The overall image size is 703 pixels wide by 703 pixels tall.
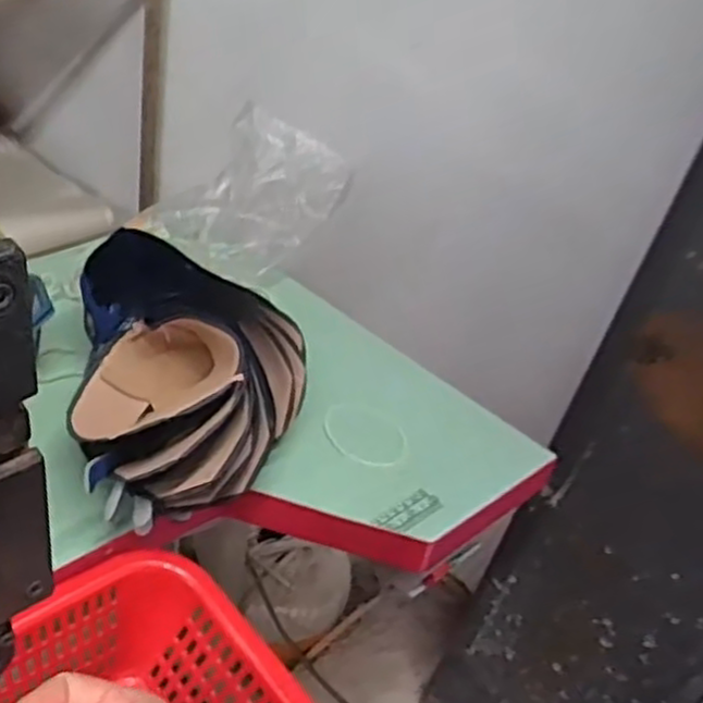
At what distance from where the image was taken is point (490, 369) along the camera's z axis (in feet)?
4.269

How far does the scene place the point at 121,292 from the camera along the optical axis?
638 millimetres

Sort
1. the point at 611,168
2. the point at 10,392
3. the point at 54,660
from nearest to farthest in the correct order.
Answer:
the point at 10,392 < the point at 54,660 < the point at 611,168

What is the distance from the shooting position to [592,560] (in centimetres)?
90.8

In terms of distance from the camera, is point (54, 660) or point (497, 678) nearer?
point (54, 660)

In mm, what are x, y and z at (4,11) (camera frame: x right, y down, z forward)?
(-794, -782, 1768)

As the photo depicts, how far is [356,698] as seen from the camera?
1.140 meters

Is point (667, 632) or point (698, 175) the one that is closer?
point (698, 175)

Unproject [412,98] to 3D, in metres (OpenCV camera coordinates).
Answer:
(0.075, -0.362, 1.236)

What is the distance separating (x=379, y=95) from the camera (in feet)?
4.206

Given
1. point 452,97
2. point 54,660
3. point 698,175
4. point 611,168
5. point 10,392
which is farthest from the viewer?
point 452,97

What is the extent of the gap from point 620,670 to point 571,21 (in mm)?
703

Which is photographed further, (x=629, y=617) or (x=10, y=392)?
(x=629, y=617)

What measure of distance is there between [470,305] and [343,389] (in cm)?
51.6

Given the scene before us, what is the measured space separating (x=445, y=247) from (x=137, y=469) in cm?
85.6

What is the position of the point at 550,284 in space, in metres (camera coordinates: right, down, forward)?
(0.242, -0.084, 1.139)

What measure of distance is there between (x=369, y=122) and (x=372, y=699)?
0.860 metres

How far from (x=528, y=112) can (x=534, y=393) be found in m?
0.398

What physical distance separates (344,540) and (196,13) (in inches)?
43.62

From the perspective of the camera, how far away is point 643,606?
2.909 feet

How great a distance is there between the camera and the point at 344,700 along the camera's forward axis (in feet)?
3.734

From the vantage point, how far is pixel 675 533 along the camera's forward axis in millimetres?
835

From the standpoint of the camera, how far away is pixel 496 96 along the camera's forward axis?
3.621 ft
